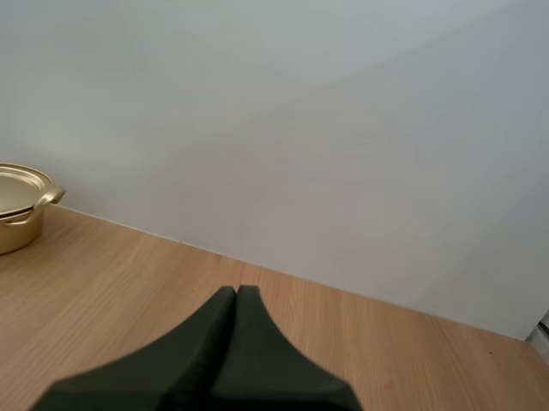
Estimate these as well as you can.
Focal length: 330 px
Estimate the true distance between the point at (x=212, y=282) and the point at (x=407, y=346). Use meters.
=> Looks like 0.301 m.
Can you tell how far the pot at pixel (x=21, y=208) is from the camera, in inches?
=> 16.7 in or so.
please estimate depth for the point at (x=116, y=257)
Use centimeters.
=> Close to 50.2 cm.
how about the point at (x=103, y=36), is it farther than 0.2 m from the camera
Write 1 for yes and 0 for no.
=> 1
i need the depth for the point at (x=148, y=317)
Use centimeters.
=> Approximately 41.8 cm.
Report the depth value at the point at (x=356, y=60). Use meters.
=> Roughly 0.416 m.
